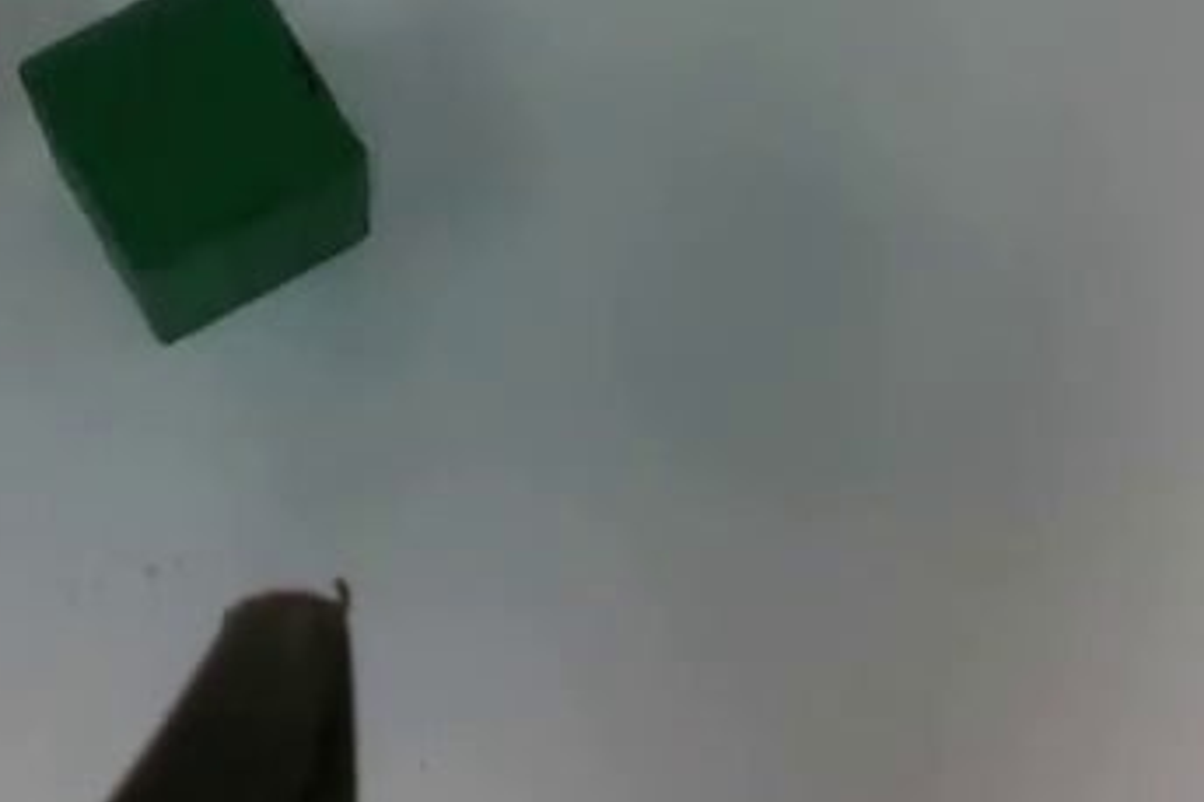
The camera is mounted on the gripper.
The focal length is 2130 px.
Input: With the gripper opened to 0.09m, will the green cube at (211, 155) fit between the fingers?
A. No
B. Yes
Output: B. Yes
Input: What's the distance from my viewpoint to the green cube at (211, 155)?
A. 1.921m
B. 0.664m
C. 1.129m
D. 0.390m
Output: D. 0.390m
